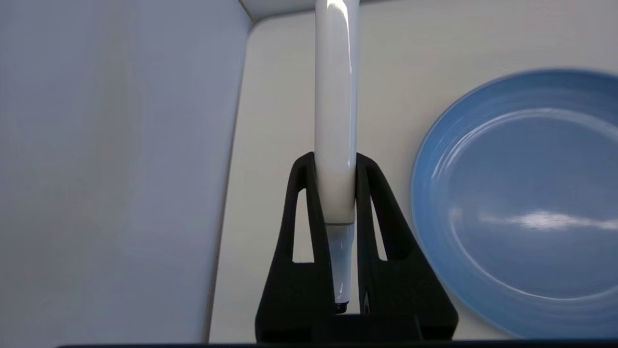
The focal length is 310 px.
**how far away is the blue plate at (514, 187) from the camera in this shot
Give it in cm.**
approximately 25.4 cm

